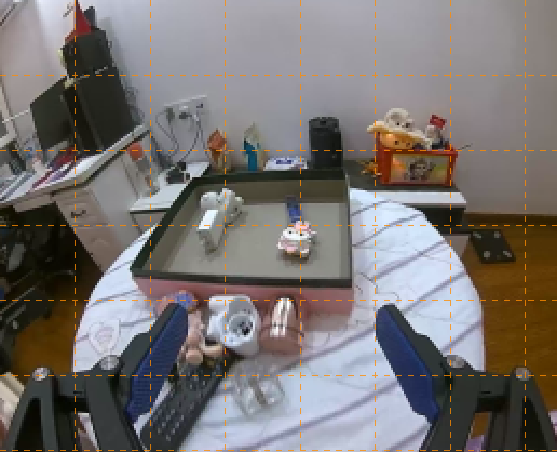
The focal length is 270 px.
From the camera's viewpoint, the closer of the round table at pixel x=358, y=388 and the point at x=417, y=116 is the round table at pixel x=358, y=388.
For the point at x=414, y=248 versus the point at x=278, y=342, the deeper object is the point at x=414, y=248.
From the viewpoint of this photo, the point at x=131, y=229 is 1158 millimetres away.
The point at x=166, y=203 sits 1113 millimetres from the camera.
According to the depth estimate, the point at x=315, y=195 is 457 millimetres from the camera.
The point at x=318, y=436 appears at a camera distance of 185 millimetres.
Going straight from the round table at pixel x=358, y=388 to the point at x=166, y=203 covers 1091 millimetres.
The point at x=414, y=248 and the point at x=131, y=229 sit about 1211 millimetres from each other.
